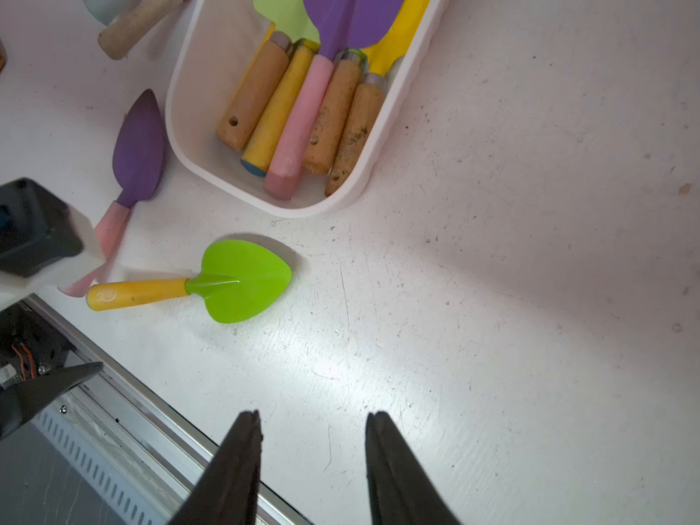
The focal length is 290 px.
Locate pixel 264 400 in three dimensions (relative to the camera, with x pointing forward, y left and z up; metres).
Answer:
(0.260, 0.079, -0.117)

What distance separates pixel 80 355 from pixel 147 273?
0.472 feet

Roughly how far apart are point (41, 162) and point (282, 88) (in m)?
0.349

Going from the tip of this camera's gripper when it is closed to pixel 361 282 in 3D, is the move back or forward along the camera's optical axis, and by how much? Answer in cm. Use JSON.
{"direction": "forward", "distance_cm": 14.7}

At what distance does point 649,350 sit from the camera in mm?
204

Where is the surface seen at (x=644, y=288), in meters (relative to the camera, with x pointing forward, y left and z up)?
(0.204, -0.180, -0.015)

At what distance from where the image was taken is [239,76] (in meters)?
0.250

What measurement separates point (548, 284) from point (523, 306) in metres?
0.021

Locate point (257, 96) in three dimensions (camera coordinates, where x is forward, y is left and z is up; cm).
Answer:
(22.3, 7.4, 12.1)

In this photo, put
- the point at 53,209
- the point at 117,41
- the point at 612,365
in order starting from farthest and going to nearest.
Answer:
the point at 117,41 → the point at 612,365 → the point at 53,209

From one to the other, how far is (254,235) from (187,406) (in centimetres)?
17.5

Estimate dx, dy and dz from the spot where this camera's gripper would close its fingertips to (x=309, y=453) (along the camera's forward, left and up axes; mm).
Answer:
(156, 26, -103)

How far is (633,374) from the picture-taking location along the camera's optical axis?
205 mm

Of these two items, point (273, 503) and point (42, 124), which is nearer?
point (273, 503)

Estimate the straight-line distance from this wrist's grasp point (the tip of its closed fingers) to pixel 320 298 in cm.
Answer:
15.7

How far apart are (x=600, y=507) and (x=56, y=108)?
2.047 feet

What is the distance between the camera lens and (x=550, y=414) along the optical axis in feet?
0.703

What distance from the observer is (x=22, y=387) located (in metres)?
0.150

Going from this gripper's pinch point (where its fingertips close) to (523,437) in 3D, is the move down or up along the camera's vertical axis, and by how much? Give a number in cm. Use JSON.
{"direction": "down", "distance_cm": 6.2}

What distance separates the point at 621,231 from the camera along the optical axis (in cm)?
20.7

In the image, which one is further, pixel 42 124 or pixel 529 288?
pixel 42 124

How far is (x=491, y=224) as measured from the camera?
222 millimetres

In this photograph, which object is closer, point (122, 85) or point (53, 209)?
point (53, 209)

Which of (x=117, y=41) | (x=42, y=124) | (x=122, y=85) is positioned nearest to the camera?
(x=117, y=41)

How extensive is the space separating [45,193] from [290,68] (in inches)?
7.31

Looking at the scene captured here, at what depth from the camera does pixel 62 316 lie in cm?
31.9

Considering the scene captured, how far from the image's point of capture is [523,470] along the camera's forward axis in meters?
0.217
